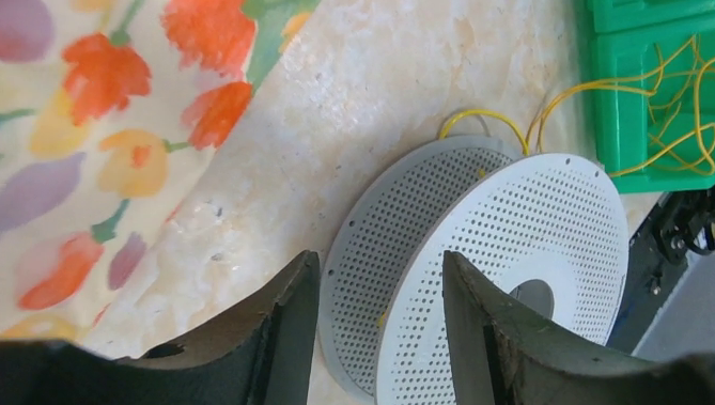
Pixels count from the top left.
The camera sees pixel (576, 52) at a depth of 12.8 inches.
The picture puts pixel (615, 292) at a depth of 11.9 inches.
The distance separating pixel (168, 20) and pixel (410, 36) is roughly 5.1 inches.
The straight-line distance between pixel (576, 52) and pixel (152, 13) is 11.1 inches.
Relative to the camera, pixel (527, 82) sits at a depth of 12.2 inches.
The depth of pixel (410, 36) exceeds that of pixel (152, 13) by 2.9 inches.
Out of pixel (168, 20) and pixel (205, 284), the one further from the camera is pixel (205, 284).
